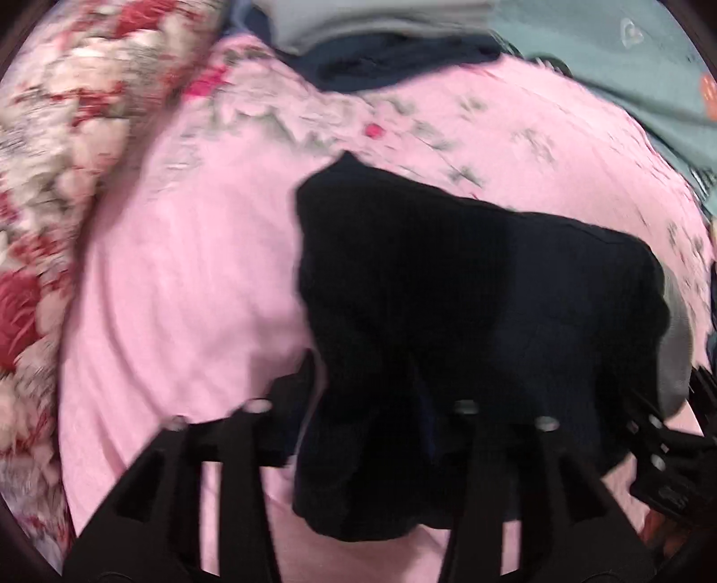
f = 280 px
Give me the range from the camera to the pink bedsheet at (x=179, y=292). 5.6 in.
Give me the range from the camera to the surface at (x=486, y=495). 1.7 in.
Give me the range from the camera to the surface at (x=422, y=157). 7.0 in.
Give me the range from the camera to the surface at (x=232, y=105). 7.3 in.
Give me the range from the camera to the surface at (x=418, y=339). 4.5 in.
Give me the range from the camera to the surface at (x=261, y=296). 5.7 in.
